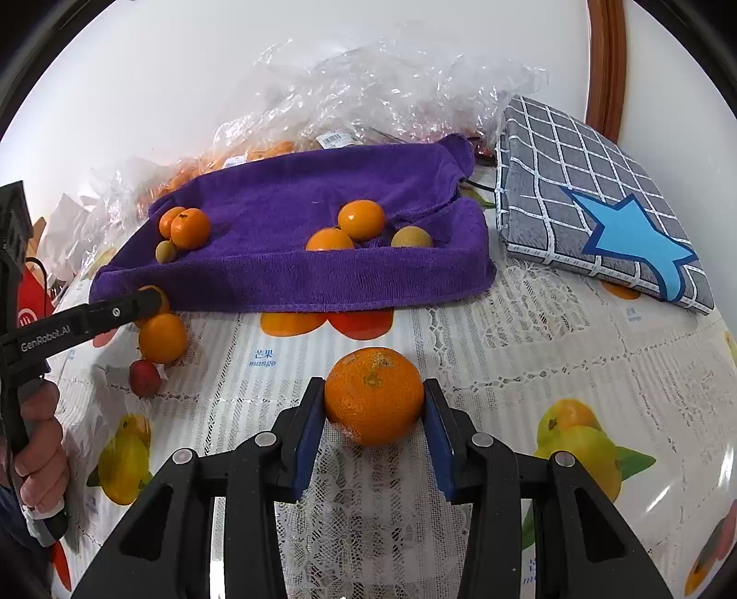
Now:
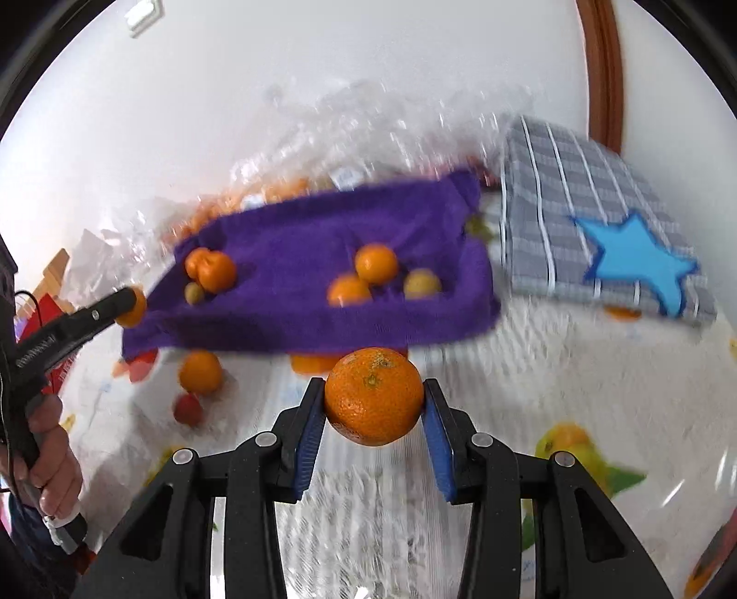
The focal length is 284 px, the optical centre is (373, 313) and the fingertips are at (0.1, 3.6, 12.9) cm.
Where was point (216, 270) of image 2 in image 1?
[189, 226]
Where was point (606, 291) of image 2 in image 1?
[606, 268]
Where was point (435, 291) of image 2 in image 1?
[426, 249]
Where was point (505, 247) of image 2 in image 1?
[501, 215]
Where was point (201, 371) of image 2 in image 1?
[166, 337]
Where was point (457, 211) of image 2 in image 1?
[450, 175]
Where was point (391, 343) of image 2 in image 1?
[376, 302]
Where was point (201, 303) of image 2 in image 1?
[171, 261]
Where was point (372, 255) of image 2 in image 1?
[357, 211]
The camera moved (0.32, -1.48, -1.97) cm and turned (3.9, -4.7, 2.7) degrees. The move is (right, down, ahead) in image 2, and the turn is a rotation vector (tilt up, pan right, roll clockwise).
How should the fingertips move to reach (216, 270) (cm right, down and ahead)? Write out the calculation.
Same point in image 1: (189, 226)
Lens distortion: too large to triangulate
Depth ≈ 25.1 cm
Right of the camera ≈ -15.6 cm
Down from the camera ≈ -4.3 cm
Offset = (right, down, depth) − fingertips = (-15.6, -4.3, 25.1) − (0.1, 3.6, 12.9) = (-15.7, -7.9, 12.2) cm
Is that point where the fingertips would close? no
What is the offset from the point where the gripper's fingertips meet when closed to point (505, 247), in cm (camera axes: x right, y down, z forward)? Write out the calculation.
Same point in image 1: (501, 215)
Lens distortion: too large to triangulate
Depth ≈ 21.3 cm
Right of the camera ≈ 11.0 cm
Down from the camera ≈ -5.5 cm
Offset = (right, down, depth) − fingertips = (11.0, -5.5, 21.3) − (0.1, 3.6, 12.9) = (10.9, -9.1, 8.4) cm
Is that point where the fingertips would close? no
